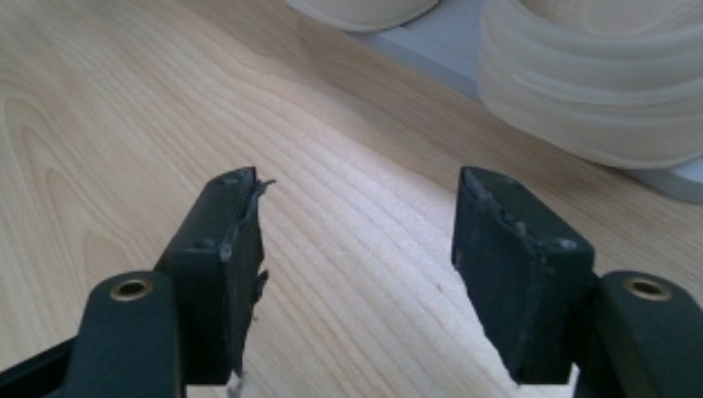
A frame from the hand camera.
Determine whether the spot at (214, 23) is positioned at a distance of less than 10 centimetres from the camera.
=> No.
Determine whether the spot at (94, 161) is positioned at a distance of less than 10 centimetres from the camera.
=> No.
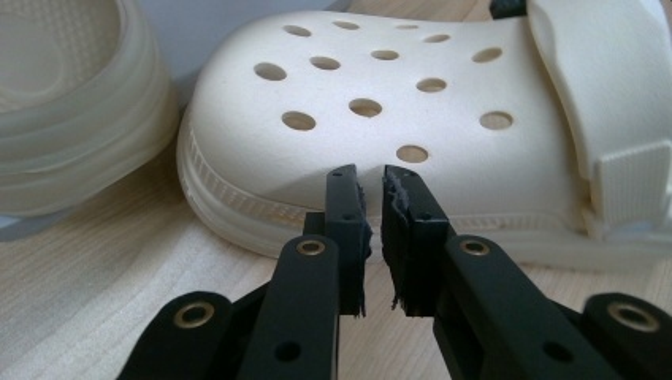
Determine whether the spot at (400, 81) is positioned at a distance of less than 18 centimetres from the camera.
=> Yes.
Determine whether the spot at (542, 212) is positioned at a distance of less than 5 centimetres from the camera.
=> No.
